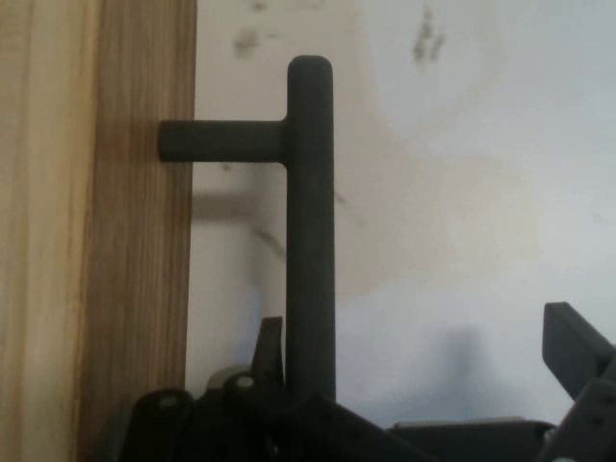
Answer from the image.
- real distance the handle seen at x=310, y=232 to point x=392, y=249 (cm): 10.4
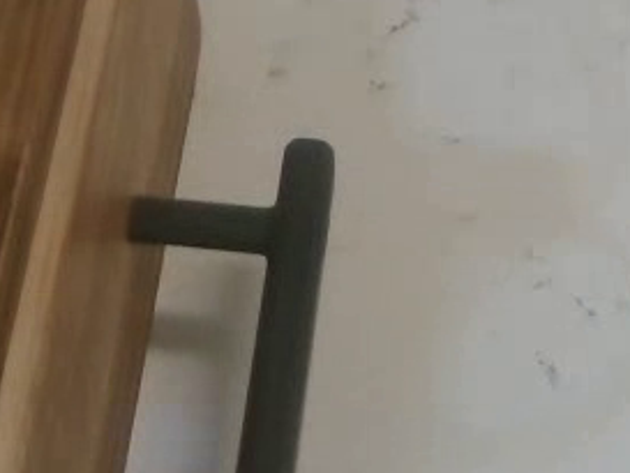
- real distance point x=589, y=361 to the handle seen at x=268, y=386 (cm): 12.0
